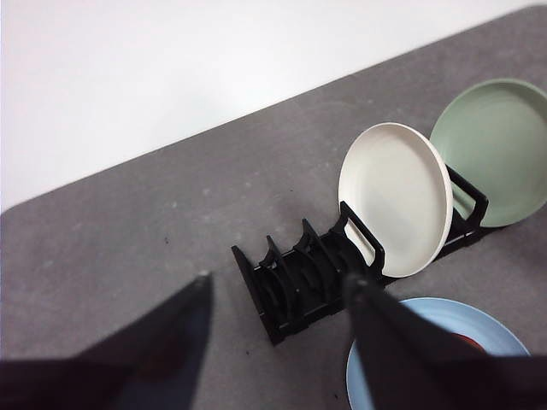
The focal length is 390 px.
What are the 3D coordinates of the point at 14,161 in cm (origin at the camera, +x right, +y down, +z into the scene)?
(-53.0, -8.8, 77.8)

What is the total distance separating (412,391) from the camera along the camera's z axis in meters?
0.084

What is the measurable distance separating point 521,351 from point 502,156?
25.6 cm

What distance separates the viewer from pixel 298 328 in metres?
0.509

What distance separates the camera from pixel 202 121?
2.856 feet

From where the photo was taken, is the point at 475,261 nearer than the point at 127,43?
Yes

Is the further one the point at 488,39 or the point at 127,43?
the point at 488,39

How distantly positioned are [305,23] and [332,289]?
1.862ft

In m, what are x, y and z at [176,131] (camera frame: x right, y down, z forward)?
(-0.230, -0.164, 0.864)

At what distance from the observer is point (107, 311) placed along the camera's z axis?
59.5cm

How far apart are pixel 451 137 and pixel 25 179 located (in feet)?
2.685

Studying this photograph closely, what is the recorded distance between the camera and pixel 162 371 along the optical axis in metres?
0.089

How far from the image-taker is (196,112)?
33.51 inches

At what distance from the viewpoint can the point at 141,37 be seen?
714 millimetres

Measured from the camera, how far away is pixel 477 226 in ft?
1.758

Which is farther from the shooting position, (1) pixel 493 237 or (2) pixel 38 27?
(2) pixel 38 27
